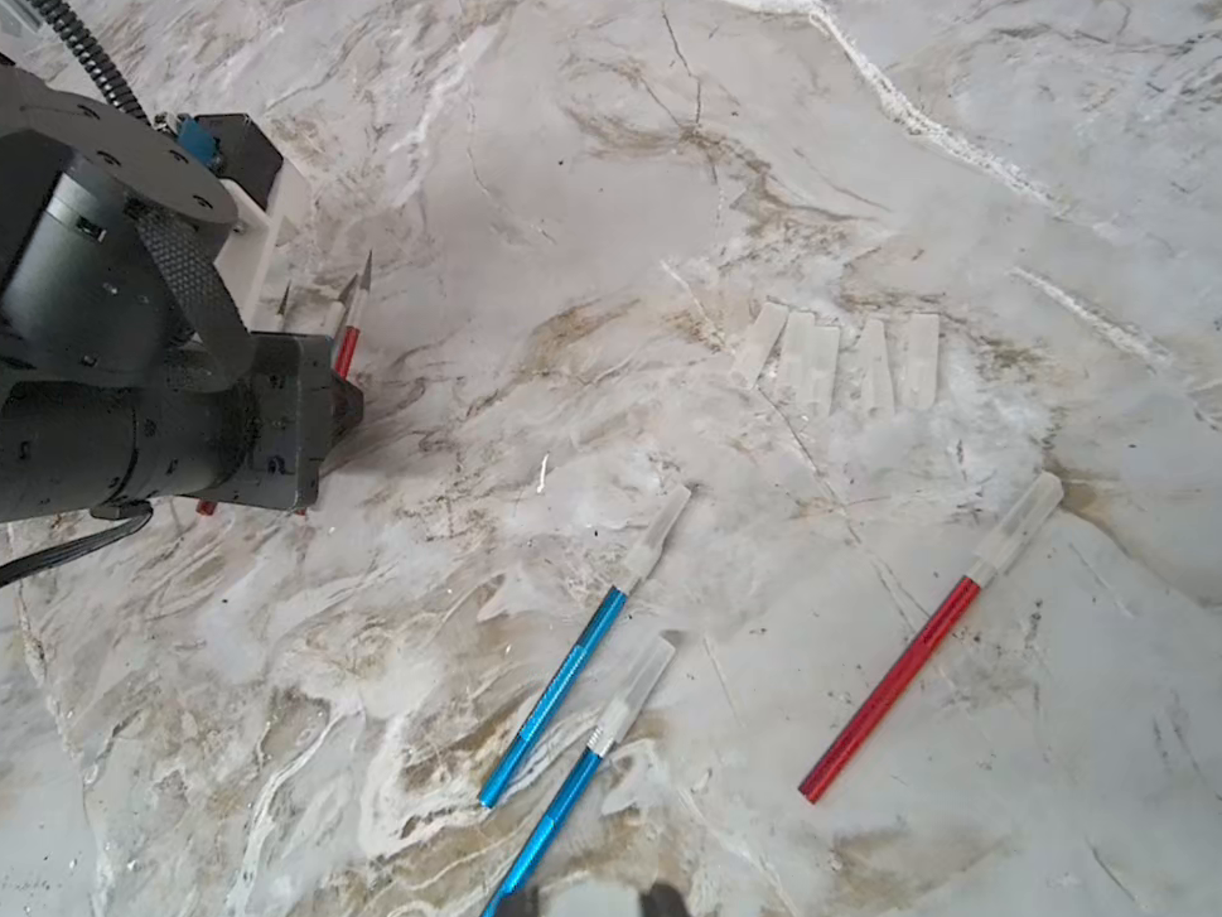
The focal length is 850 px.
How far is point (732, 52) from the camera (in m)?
0.473
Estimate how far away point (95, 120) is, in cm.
23.8
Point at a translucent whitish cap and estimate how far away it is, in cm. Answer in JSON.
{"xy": [1041, 501], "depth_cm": 30.8}
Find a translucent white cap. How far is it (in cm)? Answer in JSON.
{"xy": [646, 548], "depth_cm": 35.1}
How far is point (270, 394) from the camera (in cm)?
33.8
